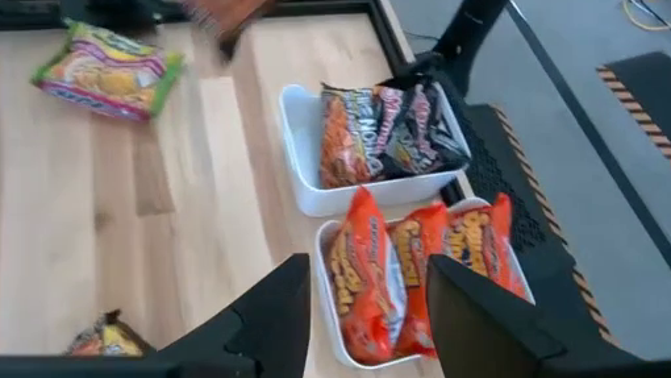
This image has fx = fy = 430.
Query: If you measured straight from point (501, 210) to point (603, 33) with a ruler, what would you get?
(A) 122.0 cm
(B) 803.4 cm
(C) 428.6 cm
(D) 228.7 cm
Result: (D) 228.7 cm
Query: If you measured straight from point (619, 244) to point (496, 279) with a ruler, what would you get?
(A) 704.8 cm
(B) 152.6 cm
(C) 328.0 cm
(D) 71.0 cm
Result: (B) 152.6 cm
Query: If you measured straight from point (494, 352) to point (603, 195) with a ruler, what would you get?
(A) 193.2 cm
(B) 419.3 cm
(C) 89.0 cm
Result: (A) 193.2 cm
